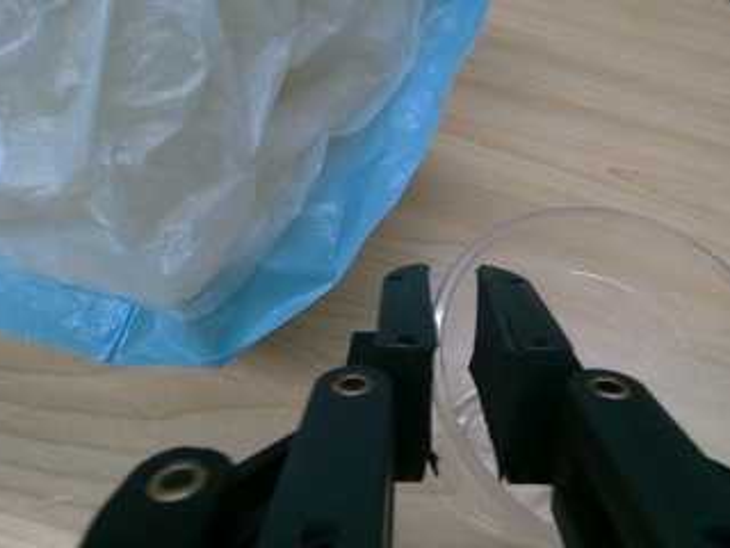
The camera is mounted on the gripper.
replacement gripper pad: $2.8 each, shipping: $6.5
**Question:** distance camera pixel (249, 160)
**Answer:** That's 3.9 in.

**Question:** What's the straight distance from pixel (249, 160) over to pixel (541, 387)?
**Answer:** The distance is about 2.6 in.

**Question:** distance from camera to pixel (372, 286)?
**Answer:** 8.1 in.

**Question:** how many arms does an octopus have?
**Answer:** eight

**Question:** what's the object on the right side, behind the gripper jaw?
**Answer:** a clear round bowl

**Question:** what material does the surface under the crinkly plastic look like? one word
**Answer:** wood

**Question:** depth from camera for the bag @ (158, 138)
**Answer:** Close to 3.3 in.

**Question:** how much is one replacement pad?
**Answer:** $2.8

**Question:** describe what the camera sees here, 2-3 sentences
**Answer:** A crinkled plastic bag, translucent whitish with blue around the edge, fills the top left of a light wood-grain surface. A clear round bowl sits at the right, partly out of frame. Black gripper jaws reach in from the bottom, with one overlapping the bowl's rim.

